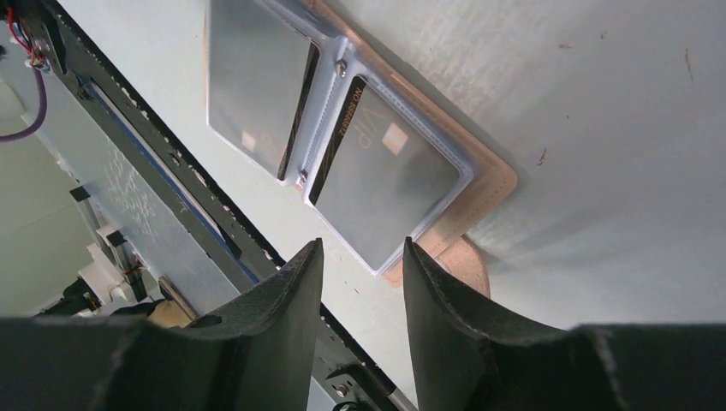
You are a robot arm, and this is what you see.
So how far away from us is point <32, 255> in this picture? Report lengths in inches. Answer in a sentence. In this image, the depth of point <32, 255> is roughly 53.9 in.
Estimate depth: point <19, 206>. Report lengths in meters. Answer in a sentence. Measured from the camera, point <19, 206> is 1.280 m away.
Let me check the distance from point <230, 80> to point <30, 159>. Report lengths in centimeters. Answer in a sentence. Point <230, 80> and point <30, 159> are 151.4 cm apart.
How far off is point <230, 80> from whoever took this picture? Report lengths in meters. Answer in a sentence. Looking through the camera, point <230, 80> is about 0.173 m away.
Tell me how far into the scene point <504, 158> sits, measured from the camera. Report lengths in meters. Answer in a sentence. The camera sees point <504, 158> at a depth of 0.125 m.
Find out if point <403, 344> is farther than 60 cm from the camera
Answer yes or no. No.
